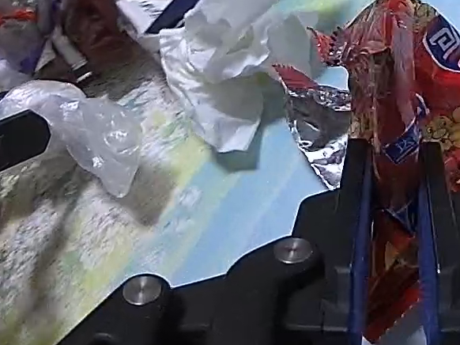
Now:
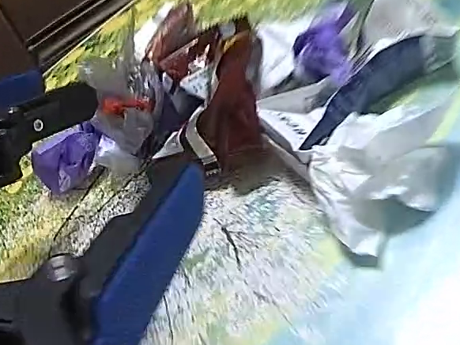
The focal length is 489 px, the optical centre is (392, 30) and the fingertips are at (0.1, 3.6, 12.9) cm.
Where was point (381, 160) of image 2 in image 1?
[230, 26]
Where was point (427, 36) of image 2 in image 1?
out of view
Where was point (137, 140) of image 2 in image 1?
[19, 53]
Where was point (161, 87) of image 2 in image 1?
out of view
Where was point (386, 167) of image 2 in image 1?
[238, 34]
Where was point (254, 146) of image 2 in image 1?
[111, 39]
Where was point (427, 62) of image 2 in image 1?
out of view
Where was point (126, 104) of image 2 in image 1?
[3, 15]
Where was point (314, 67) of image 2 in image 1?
out of view
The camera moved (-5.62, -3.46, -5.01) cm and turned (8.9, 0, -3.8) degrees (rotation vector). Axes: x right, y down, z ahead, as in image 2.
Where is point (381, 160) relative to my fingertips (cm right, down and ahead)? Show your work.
Same point in image 1: (230, 26)
Lens distortion: small
Without the rotation = (230, 26) rotated by (-8.9, 0, 3.8) degrees = (227, 92)
Parallax in x = 227 - 381 = -154 px
Pixels from centre = 227 - 392 = -165 px
Depth = (focal length * move right - pixels from centre * move ahead) / parallax = (489 * (-5.62) - (-165) * (-5.01)) / (-154) = (-2748.18 - 826.65) / (-154) = -3574.83 / (-154) = 23.2 cm
Right of the camera: about -0.6 cm
Down from the camera: about 6.3 cm
From the fingertips = (right, down, depth) - fingertips = (-0.6, 6.3, 23.2) - (0.1, 3.6, 12.9) = (-0.7, 2.7, 10.3) cm
Between the fingers? no
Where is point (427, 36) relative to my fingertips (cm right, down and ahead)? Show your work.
Same point in image 1: out of view, so can't triangulate
Estimated depth: about 28.4 cm
Right of the camera = (x - centre x) * depth / focal length = (427 - 392) * 28.4 / 489 = 2.0 cm
Down from the camera = (y - centre y) * depth / focal length = (36 - 30) * 28.4 / 489 = 0.3 cm
From the fingertips = (right, down, depth) - fingertips = (2.0, 0.3, 28.4) - (0.1, 3.6, 12.9) = (1.9, -3.3, 15.5) cm
Between the fingers? no
